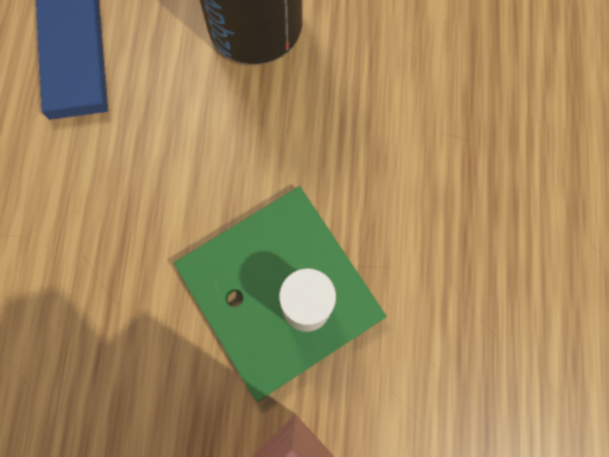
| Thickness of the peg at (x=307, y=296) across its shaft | 23 mm |
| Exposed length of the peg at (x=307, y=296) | 42 mm |
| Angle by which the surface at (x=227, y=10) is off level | 90° |
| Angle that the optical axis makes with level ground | 76° |
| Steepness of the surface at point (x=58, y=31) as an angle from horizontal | 0° |
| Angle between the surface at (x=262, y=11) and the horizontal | 90° |
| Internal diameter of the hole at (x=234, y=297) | 9 mm |
